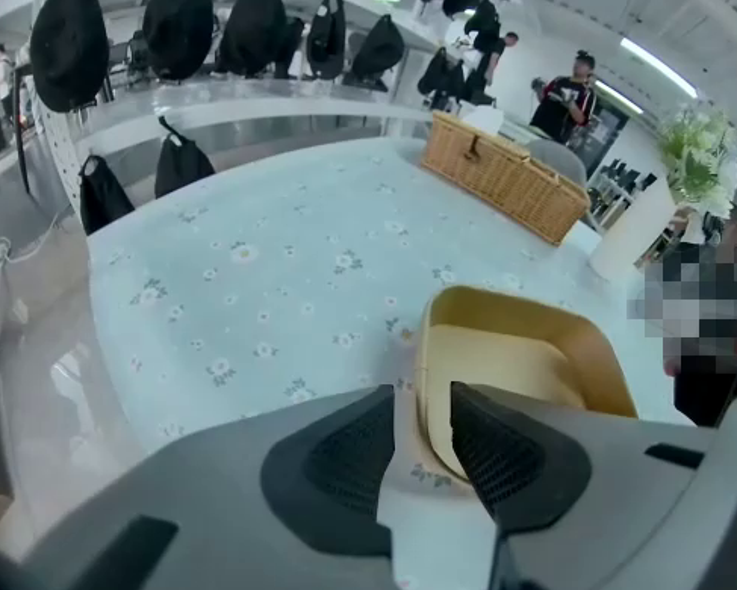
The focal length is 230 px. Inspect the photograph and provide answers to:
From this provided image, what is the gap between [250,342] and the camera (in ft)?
0.474

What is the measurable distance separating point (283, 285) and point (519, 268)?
9.97 inches

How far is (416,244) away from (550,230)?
0.252 metres

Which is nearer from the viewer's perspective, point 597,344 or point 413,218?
point 597,344

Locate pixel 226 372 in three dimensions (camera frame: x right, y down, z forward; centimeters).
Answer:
(-8.7, 4.7, 13.1)

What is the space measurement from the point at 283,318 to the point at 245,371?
4.2cm

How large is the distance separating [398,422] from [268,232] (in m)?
0.186

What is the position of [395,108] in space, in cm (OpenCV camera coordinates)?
(9.4, -88.1, 87.9)

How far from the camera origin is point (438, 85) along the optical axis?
2.708 ft

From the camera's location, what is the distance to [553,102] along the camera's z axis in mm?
1136

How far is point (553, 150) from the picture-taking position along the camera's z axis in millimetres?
606

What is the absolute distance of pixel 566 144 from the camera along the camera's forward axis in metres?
1.277

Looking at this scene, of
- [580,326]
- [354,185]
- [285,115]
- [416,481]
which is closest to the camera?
[416,481]

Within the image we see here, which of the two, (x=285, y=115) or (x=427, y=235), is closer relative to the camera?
(x=427, y=235)

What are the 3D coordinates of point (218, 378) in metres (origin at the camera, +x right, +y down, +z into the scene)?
(-0.090, 0.051, 0.128)

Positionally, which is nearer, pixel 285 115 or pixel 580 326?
pixel 580 326

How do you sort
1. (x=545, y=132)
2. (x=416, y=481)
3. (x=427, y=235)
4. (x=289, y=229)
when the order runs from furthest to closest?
(x=545, y=132) → (x=427, y=235) → (x=289, y=229) → (x=416, y=481)

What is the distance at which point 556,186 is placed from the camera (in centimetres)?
24.5

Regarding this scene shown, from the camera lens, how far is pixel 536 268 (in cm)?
24.2

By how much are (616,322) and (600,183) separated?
569.8cm

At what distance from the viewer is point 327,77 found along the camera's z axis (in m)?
0.518

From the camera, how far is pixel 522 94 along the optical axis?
2624 millimetres

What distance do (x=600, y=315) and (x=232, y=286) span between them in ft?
1.332
